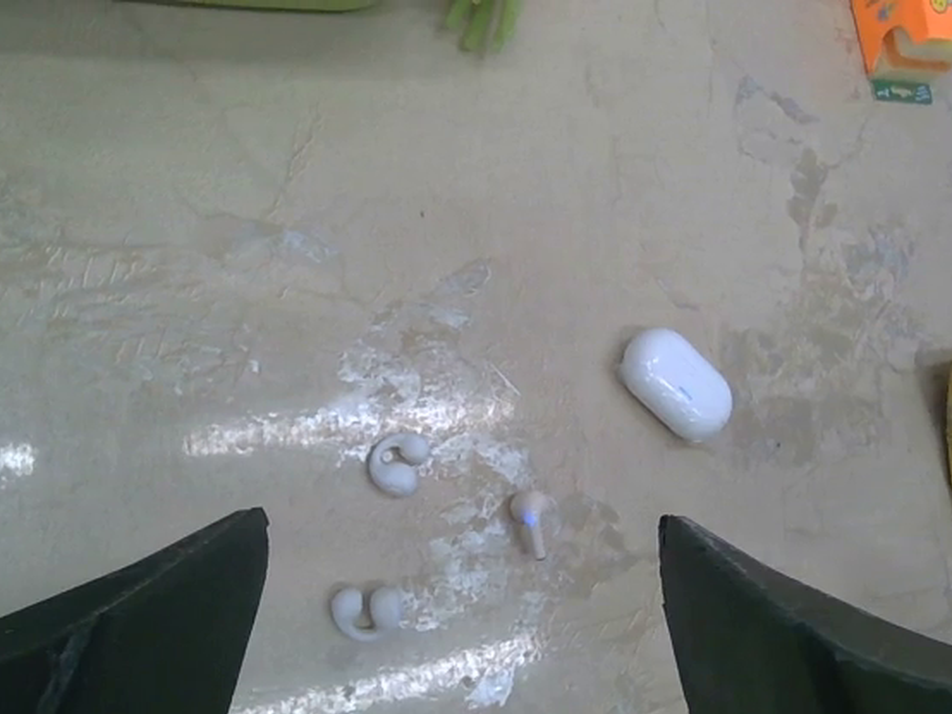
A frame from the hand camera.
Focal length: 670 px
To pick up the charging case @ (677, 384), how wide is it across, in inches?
It measures about 1.5 in.
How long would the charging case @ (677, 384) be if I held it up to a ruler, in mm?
I'd guess 65 mm.
